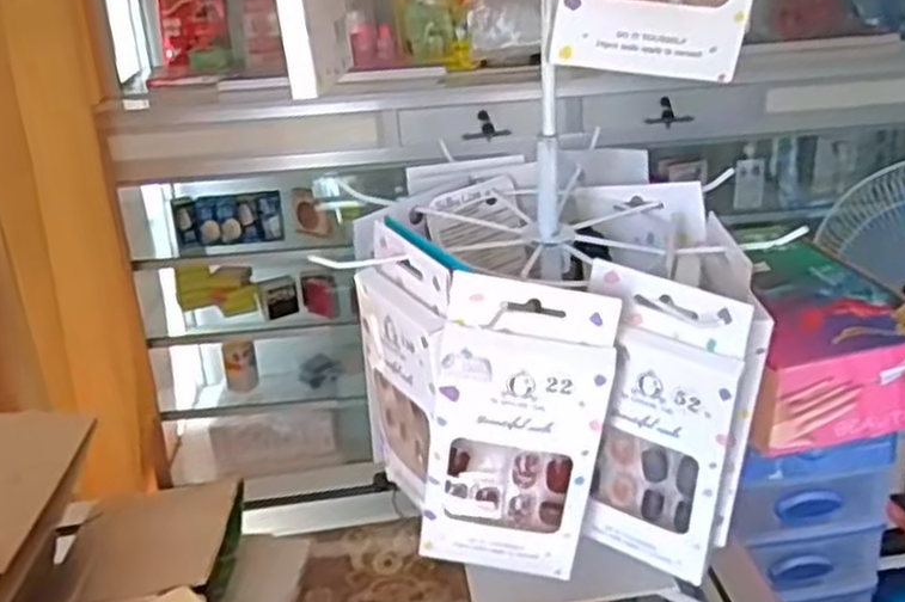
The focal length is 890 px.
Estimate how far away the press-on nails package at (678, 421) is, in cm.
37.9
